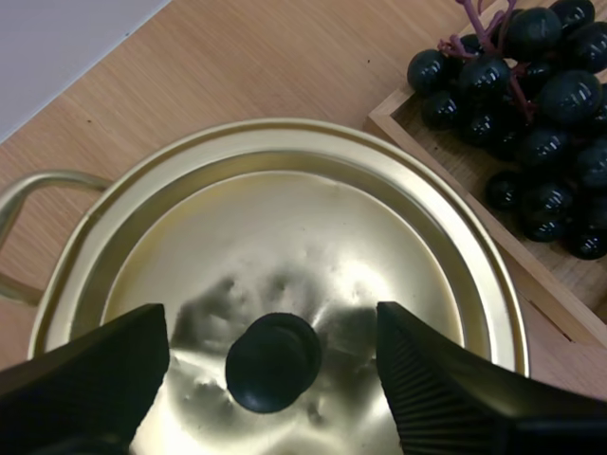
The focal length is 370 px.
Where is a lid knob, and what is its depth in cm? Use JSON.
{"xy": [273, 362], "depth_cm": 10.3}
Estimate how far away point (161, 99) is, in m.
0.228
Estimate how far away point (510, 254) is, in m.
0.181
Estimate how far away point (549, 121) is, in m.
0.154
